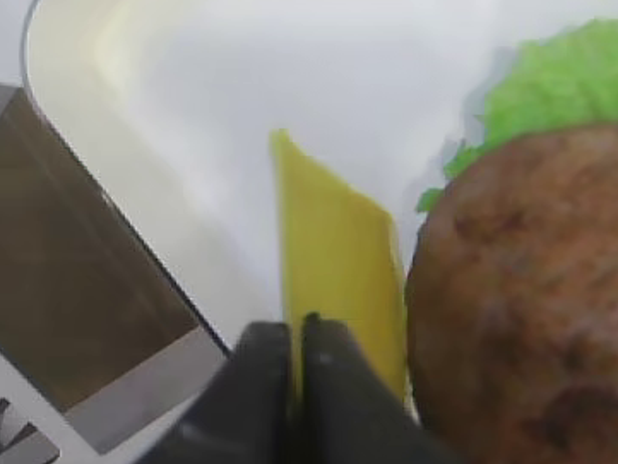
The estimated depth of the spot at pixel x=79, y=213 from the camera is 138.3 centimeters.
In the comparison between the spot at pixel x=353, y=43 and the spot at pixel x=514, y=314, the closer to the camera is the spot at pixel x=514, y=314.
In this image, the depth of the spot at pixel x=480, y=353 is roughly 18.7 centimeters.
The spot at pixel x=463, y=257 appears at a camera distance of 18.8 centimeters.
